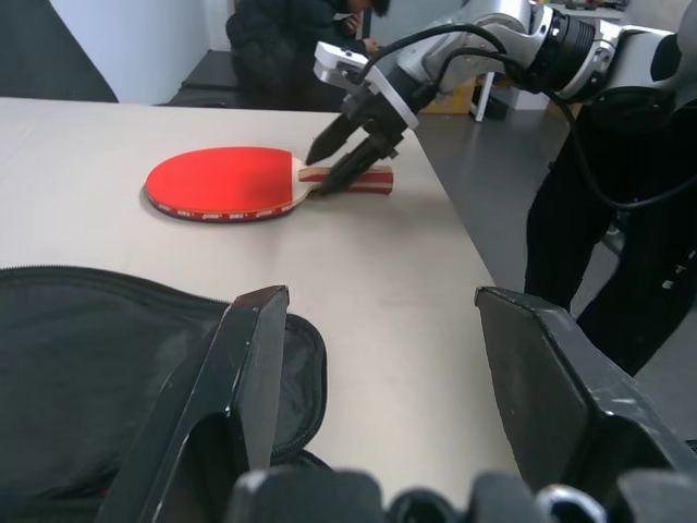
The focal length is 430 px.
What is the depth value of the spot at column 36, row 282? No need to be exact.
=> 12 in
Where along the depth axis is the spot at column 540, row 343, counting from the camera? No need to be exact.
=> 3 in
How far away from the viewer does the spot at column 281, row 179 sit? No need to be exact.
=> 17 in
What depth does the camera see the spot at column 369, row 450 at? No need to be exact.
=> 9 in
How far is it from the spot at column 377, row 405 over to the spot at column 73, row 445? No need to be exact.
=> 6 in
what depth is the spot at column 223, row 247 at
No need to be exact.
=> 14 in
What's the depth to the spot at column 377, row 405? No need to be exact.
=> 10 in
